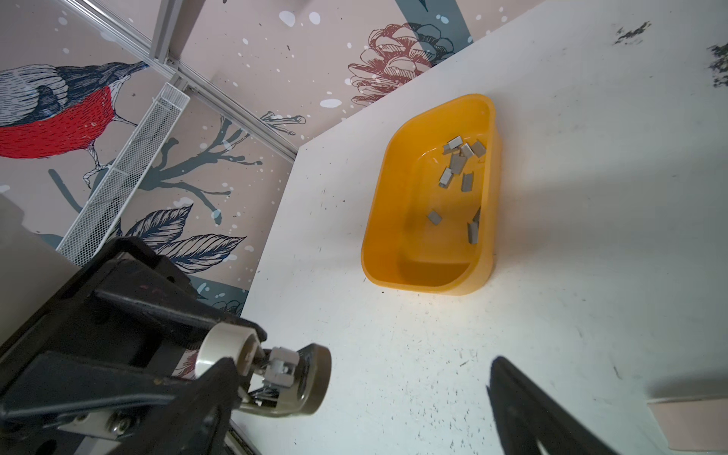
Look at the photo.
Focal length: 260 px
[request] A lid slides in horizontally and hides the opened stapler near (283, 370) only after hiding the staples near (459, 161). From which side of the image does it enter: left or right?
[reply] right
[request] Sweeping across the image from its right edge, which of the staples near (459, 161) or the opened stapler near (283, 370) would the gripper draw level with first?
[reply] the staples
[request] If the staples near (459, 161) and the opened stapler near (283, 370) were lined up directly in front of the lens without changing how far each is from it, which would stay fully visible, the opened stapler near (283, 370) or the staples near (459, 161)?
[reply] the opened stapler
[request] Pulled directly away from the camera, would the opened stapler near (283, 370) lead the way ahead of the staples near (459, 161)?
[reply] no
